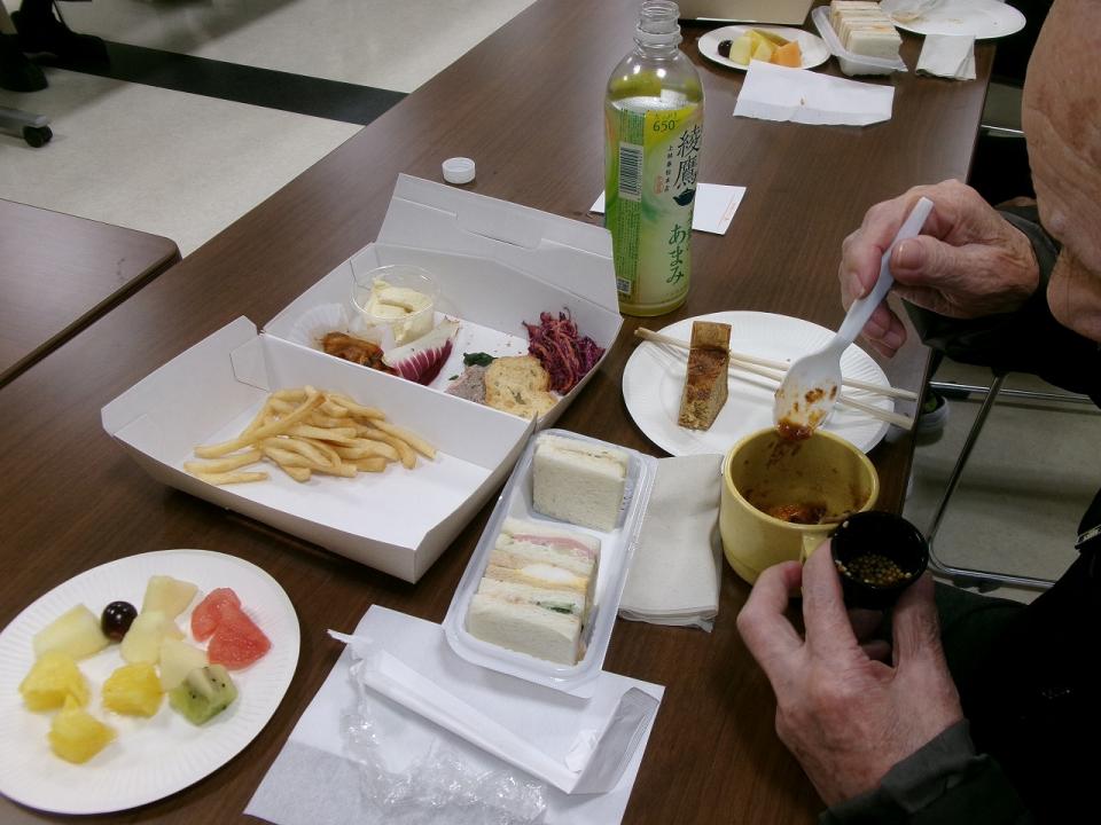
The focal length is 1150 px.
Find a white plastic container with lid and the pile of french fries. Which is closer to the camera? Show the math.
White plastic container with lid: at (606, 574), depth ≈ 63.7 cm
Pile of french fries: at (310, 441), depth ≈ 70.2 cm
Depths: 63.7 < 70.2
Closer: white plastic container with lid
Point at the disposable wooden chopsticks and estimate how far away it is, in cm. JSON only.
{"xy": [781, 368], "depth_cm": 75.8}
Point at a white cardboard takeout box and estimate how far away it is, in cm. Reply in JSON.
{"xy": [451, 424], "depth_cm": 70.7}
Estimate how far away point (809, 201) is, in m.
0.952
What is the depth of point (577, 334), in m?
0.787
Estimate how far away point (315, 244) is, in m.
0.891
